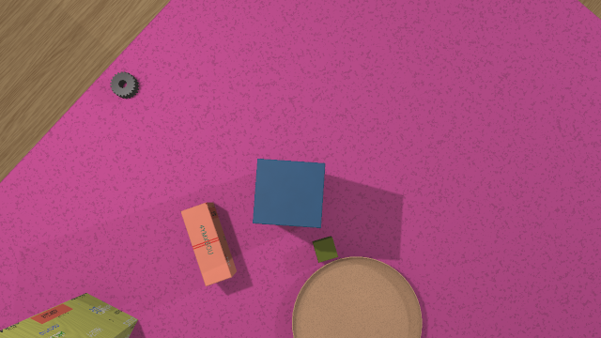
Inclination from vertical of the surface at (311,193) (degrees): 90°
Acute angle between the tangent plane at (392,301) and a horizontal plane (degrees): 0°
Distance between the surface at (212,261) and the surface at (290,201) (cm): 16.2 cm
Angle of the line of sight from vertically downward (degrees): 4°
